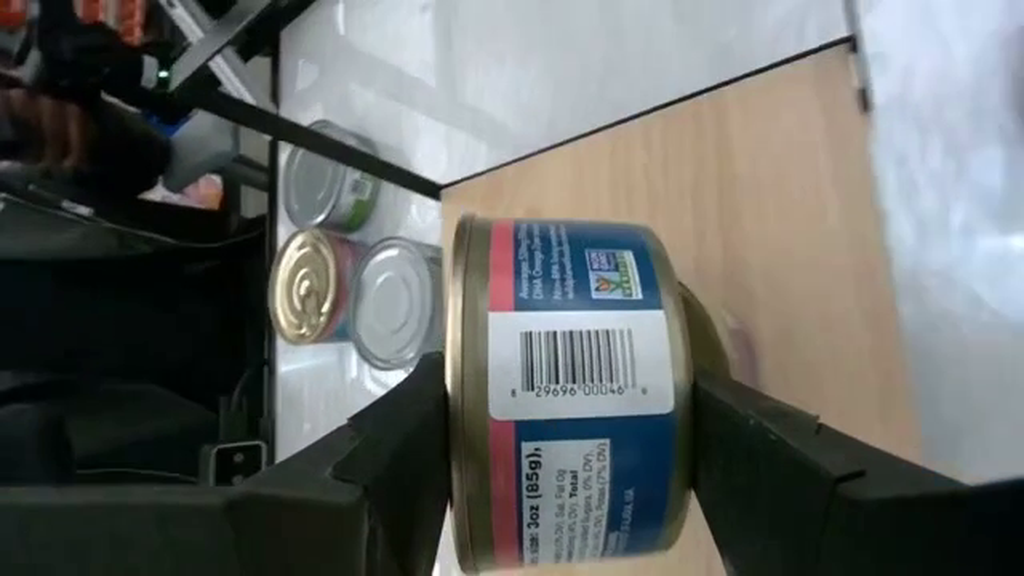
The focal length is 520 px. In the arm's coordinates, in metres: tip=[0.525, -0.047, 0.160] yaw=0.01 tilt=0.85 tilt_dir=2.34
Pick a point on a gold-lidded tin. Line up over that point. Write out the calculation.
Gold-lidded tin: pixel (532, 256)
Where the gripper would land: (567, 378)
Error right in the picture ≈ 0.005 m, ignoring height (the point only appears left of the landing spot because of the viewpoint)
Error up in the picture ≈ 0.021 m
Picture right, in the arm's axes = (cos(yaw), sin(yaw)) = (cos(0.01), sin(0.01)) = (1.000, 0.010)
Picture up, in the arm's axes = (-sin(yaw), cos(yaw)) = (-0.010, 1.000)
Move = error right × picture right + error up × picture up = 0.005 × (1.000, 0.010) + 0.021 × (-0.010, 1.000) = (0.005, 0.021) m
New position = tip + move = (0.525, -0.047) + (0.005, 0.021) = (0.530, -0.026) m
Length of the move = √(0.005² + 0.021²) = 0.022 m
Already lined up (within 0.02 m)? 0.022 ≥ 0.02, so no
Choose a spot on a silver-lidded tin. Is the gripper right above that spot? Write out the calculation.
Silver-lidded tin: pixel (328, 191)
Where the gripper would land: (567, 378)
Error right in the picture ≈ -0.278 m
Error up in the picture ≈ 0.149 m
Picture right, in the arm's axes = (cos(yaw), sin(yaw)) = (cos(0.01), sin(0.01)) = (1.000, 0.010)
Picture up, in the arm's axes = (-sin(yaw), cos(yaw)) = (-0.010, 1.000)
Move = error right × picture right + error up × picture up = -0.278 × (1.000, 0.010) + 0.149 × (-0.010, 1.000) = (-0.279, 0.146) m
New position = tip + move = (0.525, -0.047) + (-0.279, 0.146) = (0.246, 0.099) m
Length of the move = √((-0.279)² + 0.146²) = 0.315 m
Lined up (within 0.02 m)? 0.315 ≥ 0.02, so no
